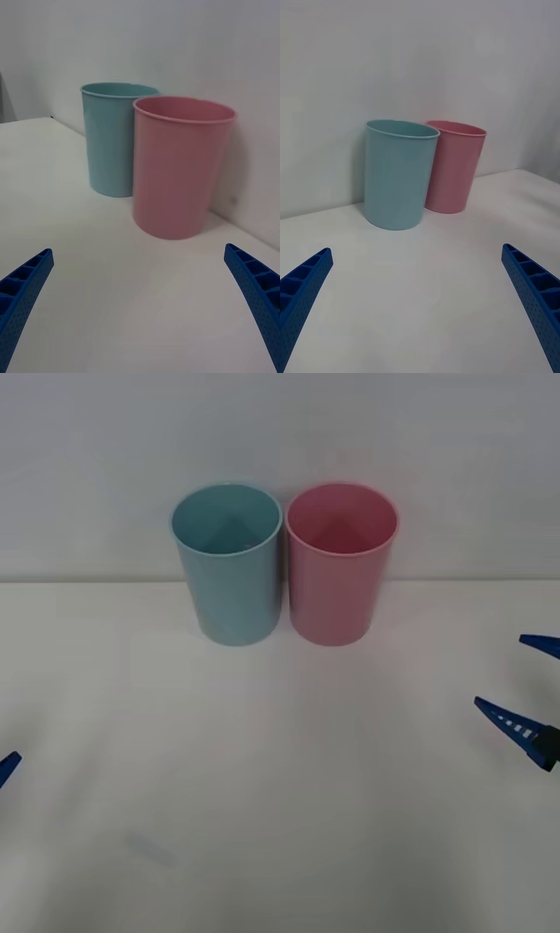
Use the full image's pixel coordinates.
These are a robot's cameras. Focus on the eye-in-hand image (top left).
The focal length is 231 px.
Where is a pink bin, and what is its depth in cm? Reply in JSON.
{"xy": [175, 175], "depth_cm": 35.0}
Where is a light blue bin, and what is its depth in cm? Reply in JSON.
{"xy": [110, 145], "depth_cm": 45.4}
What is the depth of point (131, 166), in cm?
48.7
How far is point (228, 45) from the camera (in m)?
0.370
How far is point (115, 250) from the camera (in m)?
0.393
